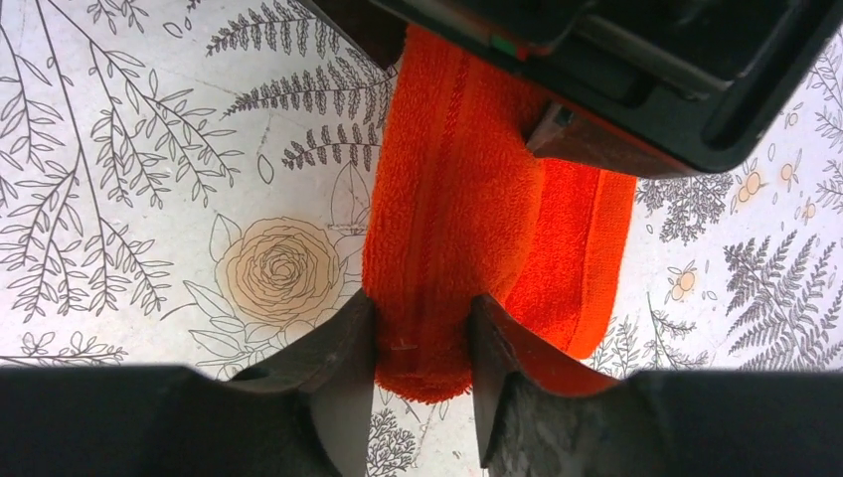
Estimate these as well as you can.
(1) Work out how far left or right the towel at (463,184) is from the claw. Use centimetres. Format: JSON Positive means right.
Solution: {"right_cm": 1.2}
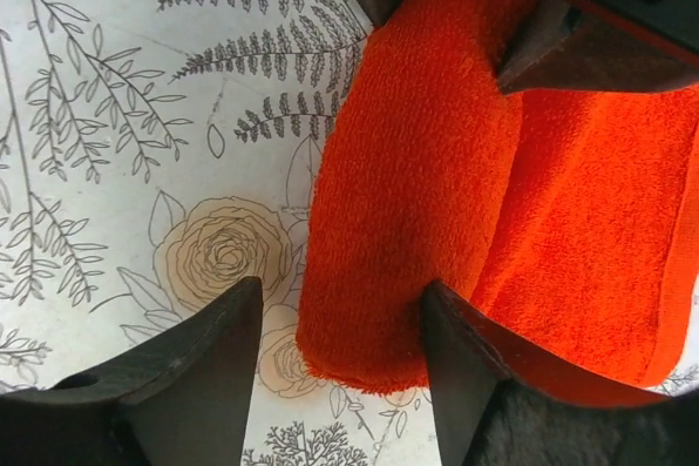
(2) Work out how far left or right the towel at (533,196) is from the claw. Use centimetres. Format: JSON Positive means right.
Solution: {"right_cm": 6.1}
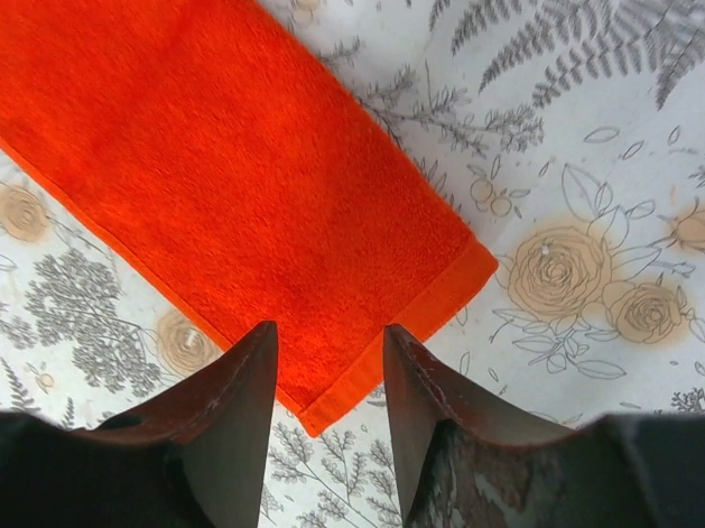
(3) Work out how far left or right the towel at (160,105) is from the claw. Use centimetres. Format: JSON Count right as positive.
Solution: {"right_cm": -7.3}
